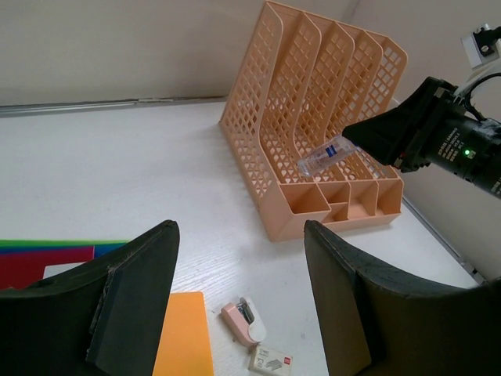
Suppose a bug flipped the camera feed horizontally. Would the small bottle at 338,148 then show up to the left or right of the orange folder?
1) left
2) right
1
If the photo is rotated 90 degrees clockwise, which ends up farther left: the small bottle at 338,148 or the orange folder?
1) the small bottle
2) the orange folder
2
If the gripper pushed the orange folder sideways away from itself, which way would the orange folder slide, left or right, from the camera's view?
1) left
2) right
1
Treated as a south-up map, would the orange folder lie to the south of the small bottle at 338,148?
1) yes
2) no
2
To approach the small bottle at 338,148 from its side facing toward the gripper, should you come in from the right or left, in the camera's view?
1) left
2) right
1
